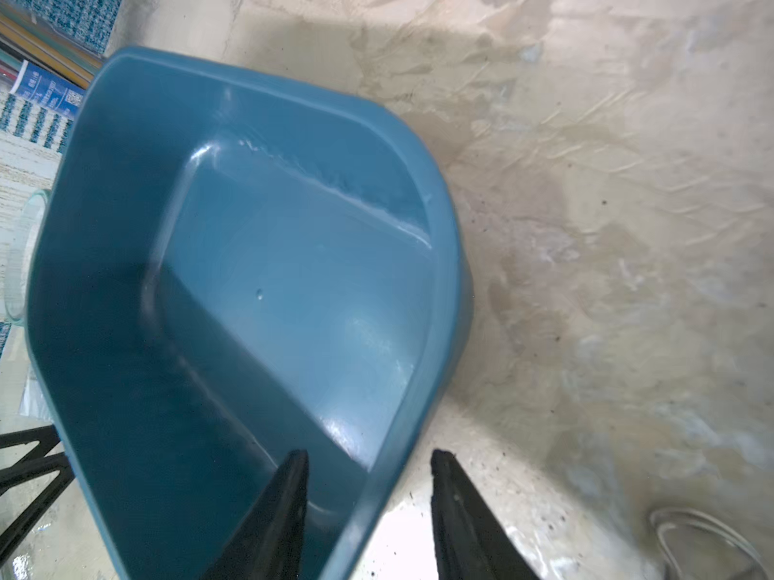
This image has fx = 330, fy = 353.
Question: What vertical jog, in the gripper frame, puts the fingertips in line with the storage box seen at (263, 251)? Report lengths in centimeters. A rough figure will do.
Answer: up 2

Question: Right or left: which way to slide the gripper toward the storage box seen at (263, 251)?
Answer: left

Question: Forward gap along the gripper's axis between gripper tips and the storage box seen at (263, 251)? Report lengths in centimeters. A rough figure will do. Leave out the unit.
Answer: 12

